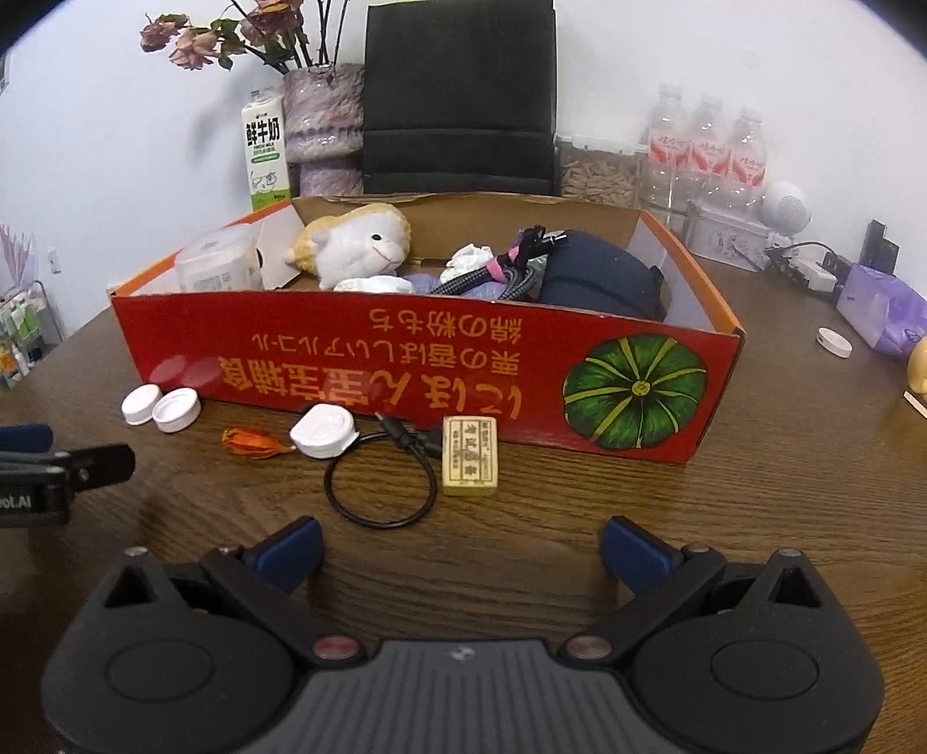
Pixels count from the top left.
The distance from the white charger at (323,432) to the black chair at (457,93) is 18.9 inches.
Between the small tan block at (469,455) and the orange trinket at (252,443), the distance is 3.9 inches.
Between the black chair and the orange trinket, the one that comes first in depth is the orange trinket.
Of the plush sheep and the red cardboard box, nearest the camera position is the red cardboard box.
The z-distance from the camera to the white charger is 7.2 inches.
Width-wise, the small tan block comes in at 0.9 inches.
